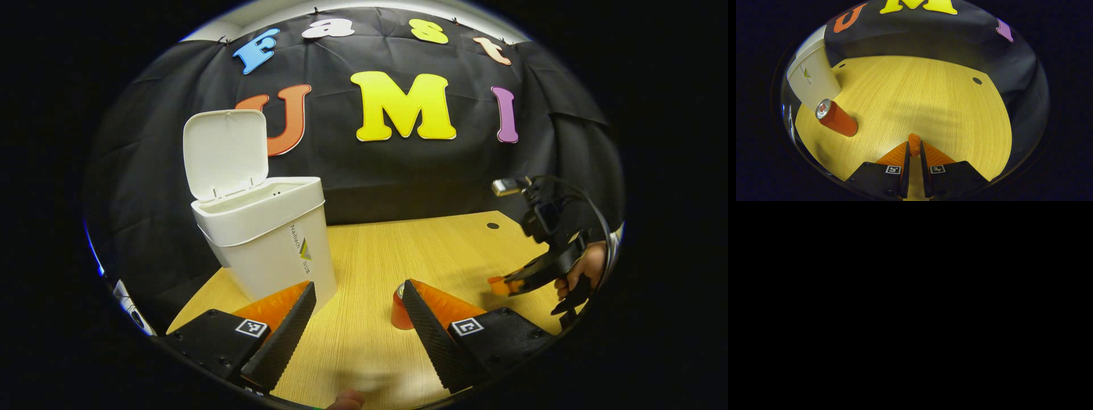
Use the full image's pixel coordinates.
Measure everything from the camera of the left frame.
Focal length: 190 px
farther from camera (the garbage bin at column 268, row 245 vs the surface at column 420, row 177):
the surface at column 420, row 177
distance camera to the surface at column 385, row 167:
55 centimeters
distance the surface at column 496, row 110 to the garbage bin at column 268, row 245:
84 centimeters
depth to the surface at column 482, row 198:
61 centimeters
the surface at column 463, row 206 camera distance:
63 centimeters
